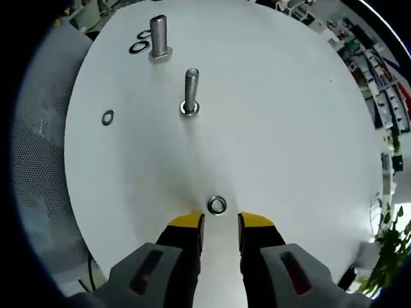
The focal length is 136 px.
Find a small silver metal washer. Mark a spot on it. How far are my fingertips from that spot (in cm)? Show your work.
Where the fingertips would meet: pixel (225, 209), depth ≈ 12.8 cm
Small silver metal washer: pixel (216, 205), depth ≈ 12.9 cm
Ahead = object depth - fingertip depth = 12.9 - 12.8 = 0.1 cm
Right of the fingertips ≈ -0.9 cm
Down from the fingertips ≈ -0.4 cm
Straight-line distance = sqrt(ahead^2 + right^2 + down^2) = sqrt(0.1^2 + (-0.9)^2 + (-0.4)^2) = 1.0 cm
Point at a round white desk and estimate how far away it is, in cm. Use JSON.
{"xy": [289, 128], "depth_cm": 16.4}
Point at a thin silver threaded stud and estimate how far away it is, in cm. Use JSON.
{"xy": [190, 92], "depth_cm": 10.1}
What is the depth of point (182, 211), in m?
0.12
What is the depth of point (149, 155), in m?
0.12
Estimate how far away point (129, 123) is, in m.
0.12
